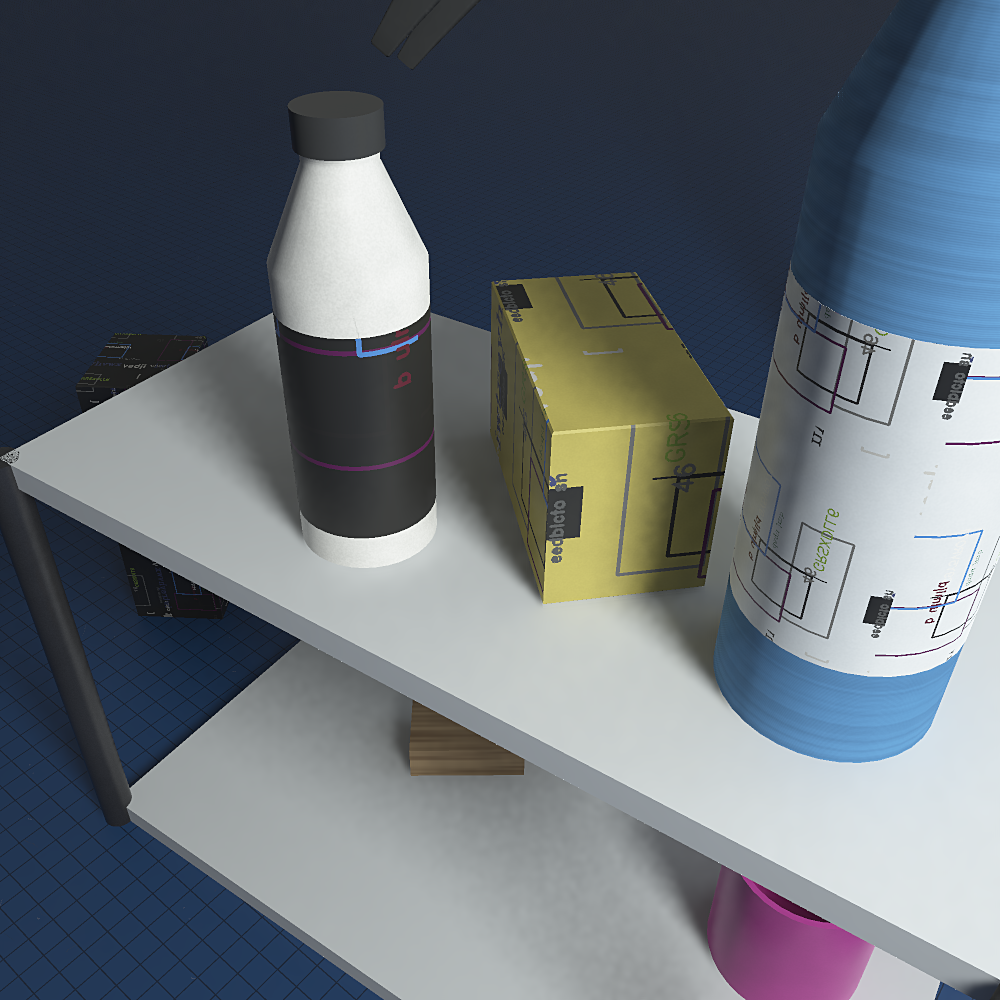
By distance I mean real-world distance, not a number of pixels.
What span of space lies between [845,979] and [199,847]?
352 mm

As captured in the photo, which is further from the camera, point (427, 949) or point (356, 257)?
point (427, 949)

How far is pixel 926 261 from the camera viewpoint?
0.229 metres

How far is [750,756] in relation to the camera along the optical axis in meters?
0.328

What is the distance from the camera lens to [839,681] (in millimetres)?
307

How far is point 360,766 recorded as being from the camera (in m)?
0.628

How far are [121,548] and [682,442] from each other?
492 millimetres

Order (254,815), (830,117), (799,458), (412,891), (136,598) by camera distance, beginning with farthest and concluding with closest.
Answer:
(136,598) > (254,815) > (412,891) > (799,458) > (830,117)

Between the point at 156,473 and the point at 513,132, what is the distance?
1.379m

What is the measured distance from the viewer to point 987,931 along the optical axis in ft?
0.922

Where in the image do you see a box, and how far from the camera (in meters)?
[604, 436], 0.342 meters

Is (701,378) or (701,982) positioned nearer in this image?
(701,378)

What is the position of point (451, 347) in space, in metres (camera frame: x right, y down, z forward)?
(-0.026, -0.082, 0.545)

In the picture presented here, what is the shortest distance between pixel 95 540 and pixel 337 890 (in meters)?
0.397

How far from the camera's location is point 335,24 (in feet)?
7.506

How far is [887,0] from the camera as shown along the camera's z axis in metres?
2.579

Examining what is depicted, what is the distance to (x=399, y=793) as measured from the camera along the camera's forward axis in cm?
61.2

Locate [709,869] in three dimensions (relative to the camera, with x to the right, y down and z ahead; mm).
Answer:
(118, 209, 574)
